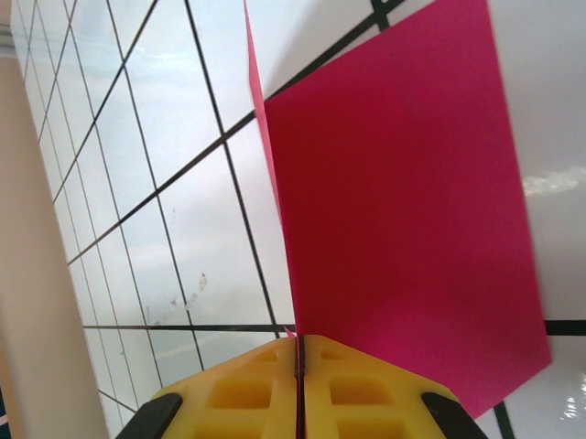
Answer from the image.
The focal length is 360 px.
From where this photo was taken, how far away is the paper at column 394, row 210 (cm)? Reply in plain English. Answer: The paper at column 394, row 210 lies at roughly 11.1 cm from the camera.
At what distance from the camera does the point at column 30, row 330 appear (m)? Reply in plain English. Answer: The point at column 30, row 330 appears at a camera distance of 0.543 m.
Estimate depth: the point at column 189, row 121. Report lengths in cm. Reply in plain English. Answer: From the viewpoint of this photo, the point at column 189, row 121 is 20.8 cm away.
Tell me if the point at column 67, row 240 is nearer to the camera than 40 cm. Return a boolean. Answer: false
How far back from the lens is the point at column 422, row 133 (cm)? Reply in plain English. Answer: The estimated depth of the point at column 422, row 133 from the camera is 10.2 cm.
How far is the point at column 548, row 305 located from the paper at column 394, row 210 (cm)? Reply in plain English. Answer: The vector from the point at column 548, row 305 to the paper at column 394, row 210 has a length of 4.7 cm.
